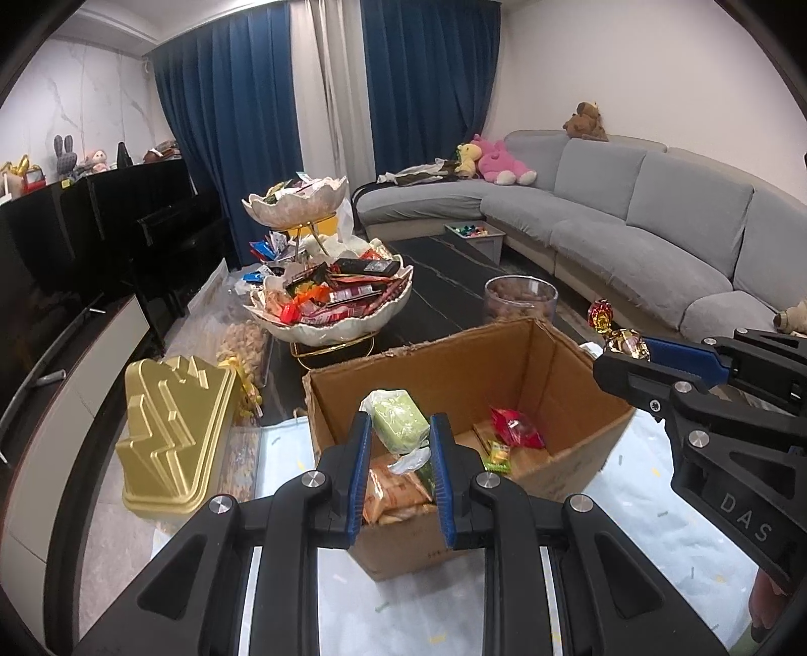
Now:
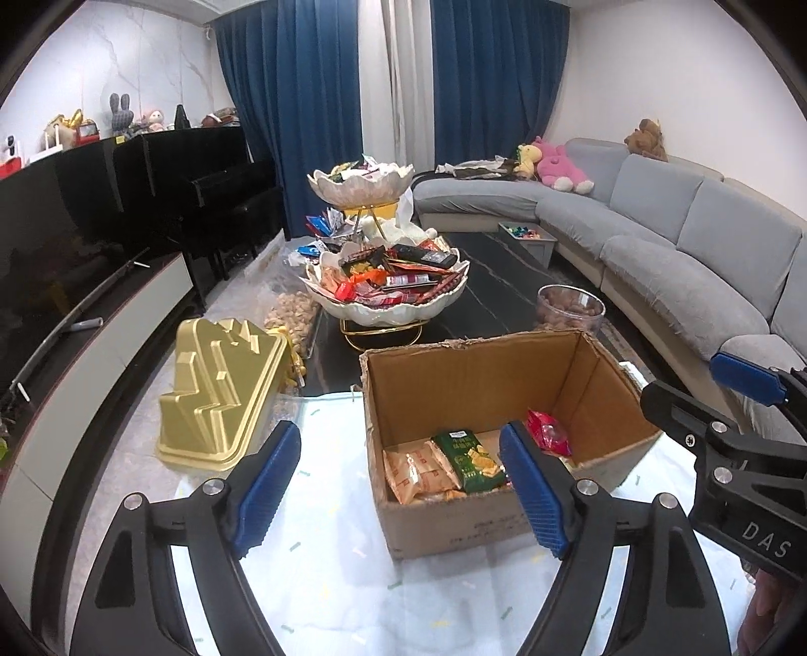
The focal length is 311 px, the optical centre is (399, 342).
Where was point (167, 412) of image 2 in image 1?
[125, 459]
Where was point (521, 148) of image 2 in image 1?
[460, 147]
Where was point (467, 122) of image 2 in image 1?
[405, 129]
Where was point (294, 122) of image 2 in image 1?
[234, 150]
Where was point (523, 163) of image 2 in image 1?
[463, 163]
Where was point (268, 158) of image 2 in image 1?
[212, 189]
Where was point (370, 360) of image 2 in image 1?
[313, 381]
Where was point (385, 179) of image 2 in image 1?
[317, 194]
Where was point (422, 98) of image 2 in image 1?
[358, 110]
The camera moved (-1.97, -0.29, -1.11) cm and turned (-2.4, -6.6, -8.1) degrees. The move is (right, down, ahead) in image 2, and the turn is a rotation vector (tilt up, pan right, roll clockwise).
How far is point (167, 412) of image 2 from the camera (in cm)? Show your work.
In image 1: (125, 459)
Lens distortion: too large to triangulate
Depth by eye ~ 22.2 cm
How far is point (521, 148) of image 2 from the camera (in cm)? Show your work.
In image 1: (460, 147)
Lens distortion: too large to triangulate
Depth by eye ~ 200.0 cm
